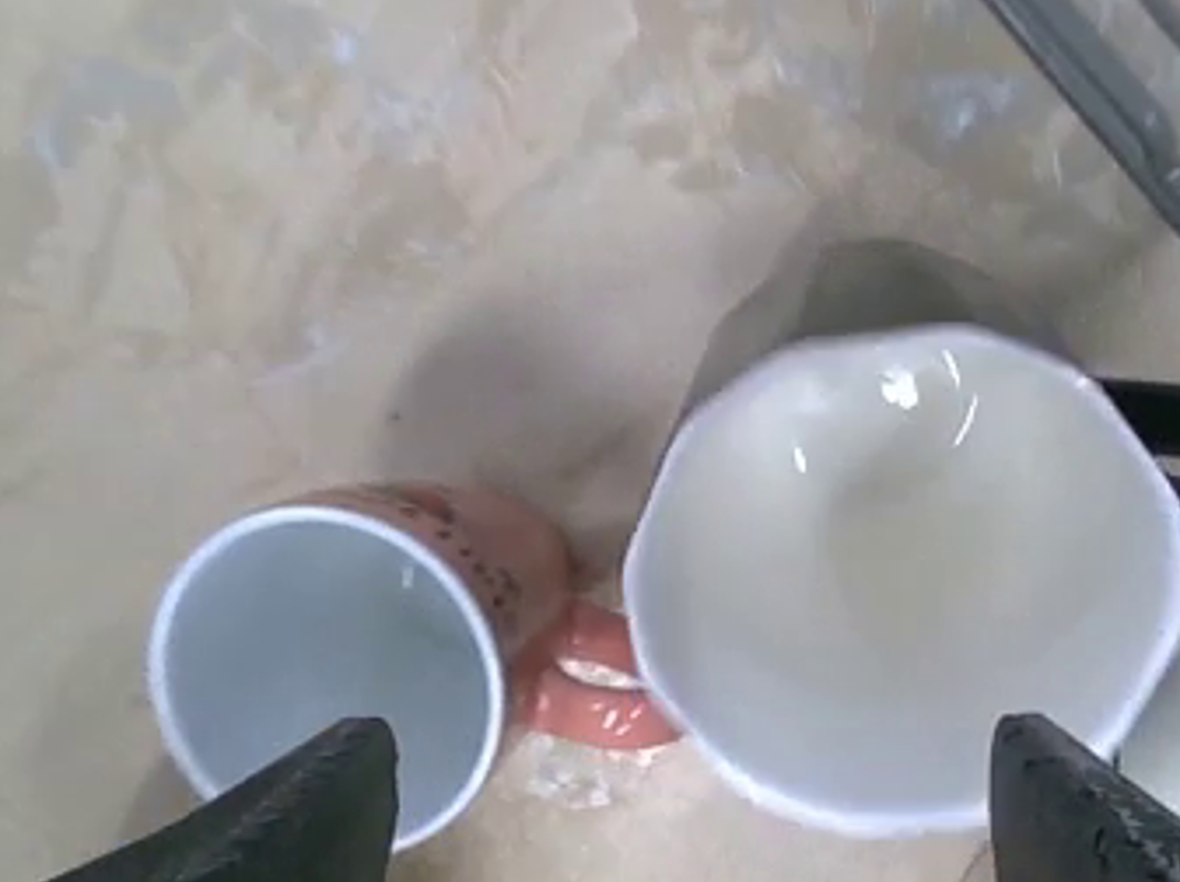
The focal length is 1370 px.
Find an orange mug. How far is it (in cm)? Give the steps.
Position in the image: (418, 607)
Opposite edges: (320, 490), (452, 818)
Apparent size = √((452 − 320)² + (818 − 490)²) = 354 px
True size ≈ 6.5 cm
Distance from the camera = focal length × true size ÷ apparent size = 1370 × 6.5 ÷ 354 = 25.2 cm
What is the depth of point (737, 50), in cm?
30.4
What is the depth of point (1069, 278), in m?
0.302
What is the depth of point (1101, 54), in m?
0.293
